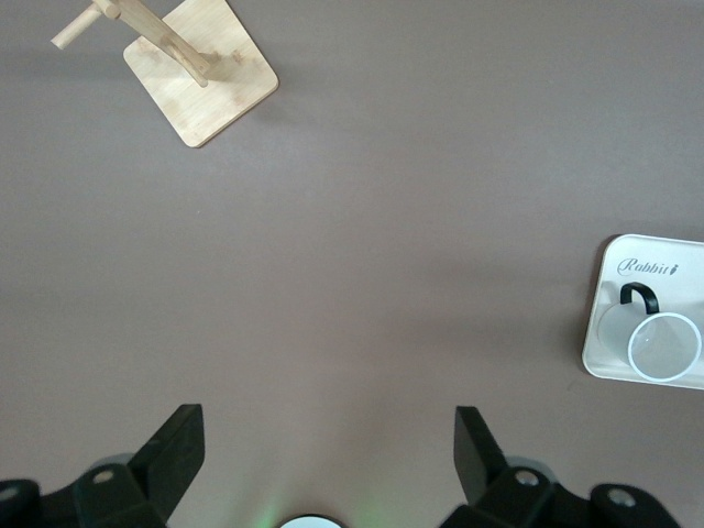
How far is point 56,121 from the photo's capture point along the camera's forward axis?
61.3 cm

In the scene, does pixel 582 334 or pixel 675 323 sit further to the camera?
pixel 582 334

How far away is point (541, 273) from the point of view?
24.98 inches

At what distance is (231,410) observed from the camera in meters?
0.678

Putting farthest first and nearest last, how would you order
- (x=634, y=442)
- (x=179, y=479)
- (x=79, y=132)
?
(x=634, y=442)
(x=79, y=132)
(x=179, y=479)

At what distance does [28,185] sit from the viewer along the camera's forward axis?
627mm

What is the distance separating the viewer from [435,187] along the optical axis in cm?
61.8

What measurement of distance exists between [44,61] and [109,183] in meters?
0.187

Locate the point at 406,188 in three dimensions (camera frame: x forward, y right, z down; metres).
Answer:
(0.619, 0.074, -0.116)

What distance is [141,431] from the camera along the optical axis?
2.252 feet

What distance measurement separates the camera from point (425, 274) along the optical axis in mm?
638

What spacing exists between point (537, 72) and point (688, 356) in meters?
0.437

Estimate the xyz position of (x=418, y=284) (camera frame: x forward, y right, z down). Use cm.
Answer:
(64.0, 9.4, 2.3)

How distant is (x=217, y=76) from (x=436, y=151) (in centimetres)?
32.5

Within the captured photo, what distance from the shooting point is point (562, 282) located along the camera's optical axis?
2.087 feet

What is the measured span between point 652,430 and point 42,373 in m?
0.974

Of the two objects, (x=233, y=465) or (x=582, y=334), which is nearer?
(x=582, y=334)
